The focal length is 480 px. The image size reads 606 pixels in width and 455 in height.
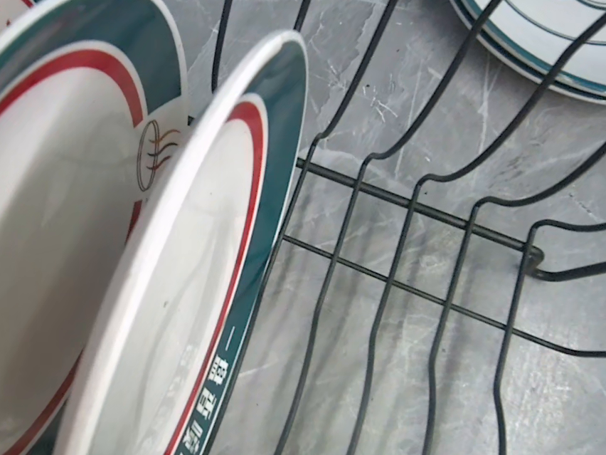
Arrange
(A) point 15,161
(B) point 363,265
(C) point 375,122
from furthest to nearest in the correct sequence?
1. (C) point 375,122
2. (B) point 363,265
3. (A) point 15,161

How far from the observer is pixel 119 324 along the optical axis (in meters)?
0.065

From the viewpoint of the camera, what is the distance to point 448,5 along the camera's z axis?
1.046 feet

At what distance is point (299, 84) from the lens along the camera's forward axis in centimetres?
16.2

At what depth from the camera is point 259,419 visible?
0.775 feet

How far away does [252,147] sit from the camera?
156 millimetres

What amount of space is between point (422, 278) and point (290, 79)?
0.148 m

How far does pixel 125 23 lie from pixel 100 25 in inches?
0.39

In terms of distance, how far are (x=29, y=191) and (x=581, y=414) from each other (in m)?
0.266

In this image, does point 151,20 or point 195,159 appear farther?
point 151,20

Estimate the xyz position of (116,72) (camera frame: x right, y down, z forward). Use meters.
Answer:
(-0.052, -0.041, 0.126)

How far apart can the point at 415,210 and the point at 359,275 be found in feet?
0.133

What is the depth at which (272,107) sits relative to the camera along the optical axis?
0.156 m

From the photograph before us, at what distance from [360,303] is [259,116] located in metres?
0.135

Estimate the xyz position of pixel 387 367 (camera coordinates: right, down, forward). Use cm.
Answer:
(3.7, 6.4, 25.6)

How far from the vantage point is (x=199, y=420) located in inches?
8.00

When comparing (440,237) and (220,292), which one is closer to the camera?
(220,292)

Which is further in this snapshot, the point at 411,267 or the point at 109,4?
the point at 411,267

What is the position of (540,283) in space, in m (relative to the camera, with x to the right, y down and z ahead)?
(0.111, 0.026, 0.283)

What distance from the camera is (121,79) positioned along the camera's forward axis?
0.129 metres

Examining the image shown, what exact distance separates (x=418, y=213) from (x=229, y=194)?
0.149 meters

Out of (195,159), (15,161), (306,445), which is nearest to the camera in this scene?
(195,159)

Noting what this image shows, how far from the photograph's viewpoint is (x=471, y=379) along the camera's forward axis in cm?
26.3
